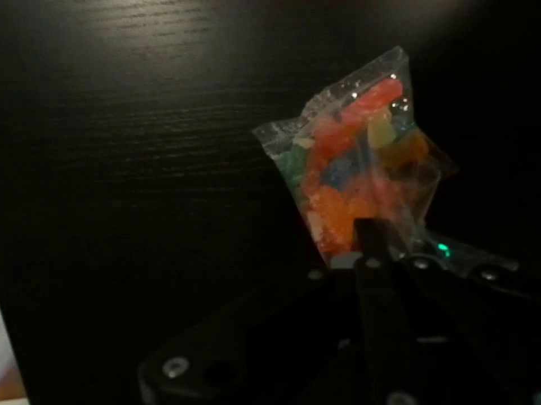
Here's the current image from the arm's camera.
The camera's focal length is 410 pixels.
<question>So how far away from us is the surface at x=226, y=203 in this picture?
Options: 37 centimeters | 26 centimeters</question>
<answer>26 centimeters</answer>
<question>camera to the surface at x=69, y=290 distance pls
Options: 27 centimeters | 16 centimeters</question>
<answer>27 centimeters</answer>
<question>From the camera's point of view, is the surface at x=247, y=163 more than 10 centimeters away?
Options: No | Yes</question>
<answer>Yes</answer>
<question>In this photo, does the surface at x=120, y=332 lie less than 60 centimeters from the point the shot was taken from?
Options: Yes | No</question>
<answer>Yes</answer>
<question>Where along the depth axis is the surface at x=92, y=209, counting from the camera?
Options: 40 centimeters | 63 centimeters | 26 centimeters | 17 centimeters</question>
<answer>26 centimeters</answer>
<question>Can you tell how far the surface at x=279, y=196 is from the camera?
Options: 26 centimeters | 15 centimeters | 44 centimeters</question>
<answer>26 centimeters</answer>
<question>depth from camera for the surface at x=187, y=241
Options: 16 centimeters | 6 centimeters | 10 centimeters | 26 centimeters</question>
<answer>26 centimeters</answer>
